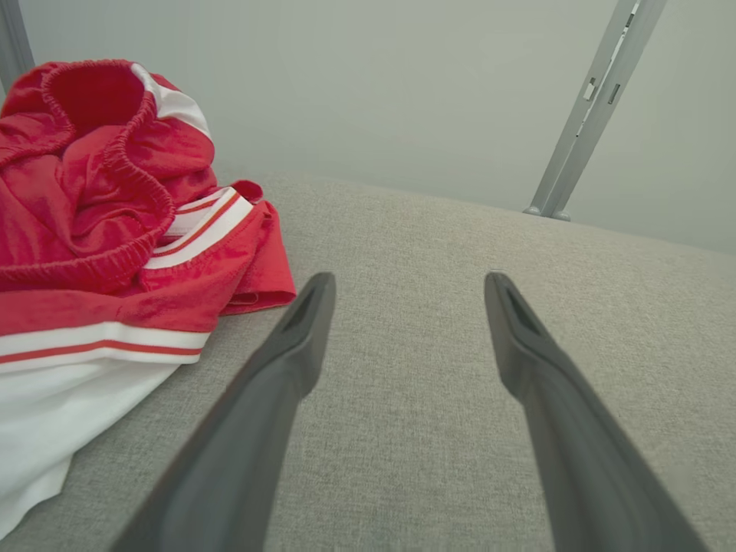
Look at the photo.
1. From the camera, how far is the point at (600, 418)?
Around 6.2 centimeters
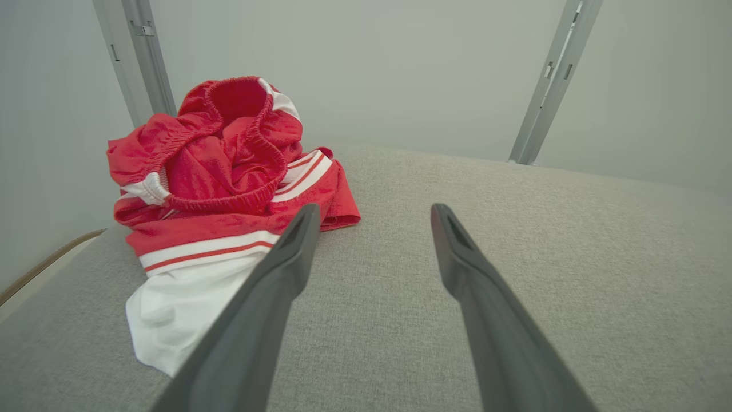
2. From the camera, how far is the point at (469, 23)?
Around 62.9 centimeters
